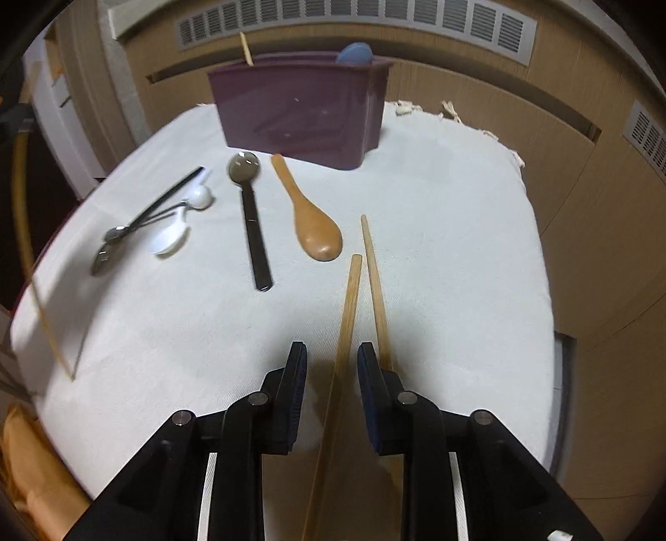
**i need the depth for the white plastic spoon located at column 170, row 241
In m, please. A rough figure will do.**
0.18 metres

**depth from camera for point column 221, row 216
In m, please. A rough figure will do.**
0.20 metres

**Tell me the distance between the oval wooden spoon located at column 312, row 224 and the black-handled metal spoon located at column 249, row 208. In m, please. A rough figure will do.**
0.06 metres

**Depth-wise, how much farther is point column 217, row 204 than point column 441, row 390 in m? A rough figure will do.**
0.08 metres

